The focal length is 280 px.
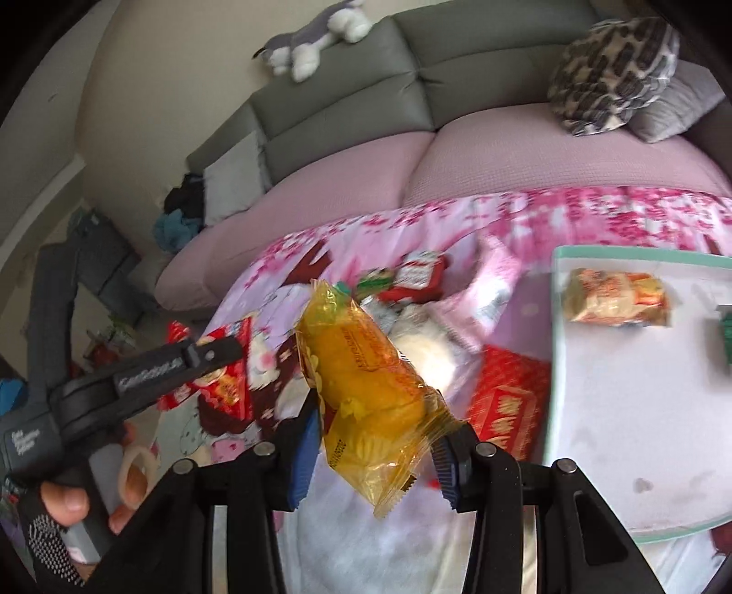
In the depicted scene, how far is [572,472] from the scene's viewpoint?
5.8 centimetres

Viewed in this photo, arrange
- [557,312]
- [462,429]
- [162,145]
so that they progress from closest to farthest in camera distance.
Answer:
[462,429] < [557,312] < [162,145]

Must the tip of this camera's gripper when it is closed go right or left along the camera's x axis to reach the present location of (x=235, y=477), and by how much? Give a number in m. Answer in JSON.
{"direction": "left", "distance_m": 0.038}

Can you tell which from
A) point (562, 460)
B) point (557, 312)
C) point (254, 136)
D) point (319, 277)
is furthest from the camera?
point (254, 136)

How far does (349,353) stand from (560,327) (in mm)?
151

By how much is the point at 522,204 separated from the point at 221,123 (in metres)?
1.69

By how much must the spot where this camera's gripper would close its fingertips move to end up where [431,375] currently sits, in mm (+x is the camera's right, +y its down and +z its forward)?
(38, -2, 46)

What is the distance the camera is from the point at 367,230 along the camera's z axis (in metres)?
0.41

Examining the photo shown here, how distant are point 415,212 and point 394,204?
0.14 meters

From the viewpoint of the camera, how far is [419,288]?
0.826ft

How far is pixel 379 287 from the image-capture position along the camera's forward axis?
0.968 feet

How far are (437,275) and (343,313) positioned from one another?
161 millimetres

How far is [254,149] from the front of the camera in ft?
3.47

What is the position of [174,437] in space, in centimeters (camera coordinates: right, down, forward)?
(-29.0, 17.1, 31.5)

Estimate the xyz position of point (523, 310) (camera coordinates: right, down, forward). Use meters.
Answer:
(0.132, -0.010, 0.220)

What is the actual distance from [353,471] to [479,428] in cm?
10.6

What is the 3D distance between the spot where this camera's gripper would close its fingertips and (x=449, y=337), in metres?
0.12

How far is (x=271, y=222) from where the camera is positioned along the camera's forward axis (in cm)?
69.8

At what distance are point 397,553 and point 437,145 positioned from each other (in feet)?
2.41

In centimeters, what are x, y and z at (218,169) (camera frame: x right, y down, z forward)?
(-76.8, -76.8, 111.3)

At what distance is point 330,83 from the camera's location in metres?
0.79

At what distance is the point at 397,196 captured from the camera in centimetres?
53.1

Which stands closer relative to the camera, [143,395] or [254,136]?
[143,395]

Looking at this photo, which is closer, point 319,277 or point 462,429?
point 462,429

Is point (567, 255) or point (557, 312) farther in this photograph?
point (567, 255)

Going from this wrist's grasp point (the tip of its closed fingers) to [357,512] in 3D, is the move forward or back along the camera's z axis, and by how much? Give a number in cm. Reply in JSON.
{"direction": "forward", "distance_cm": 5.0}

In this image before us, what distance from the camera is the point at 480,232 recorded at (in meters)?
0.30
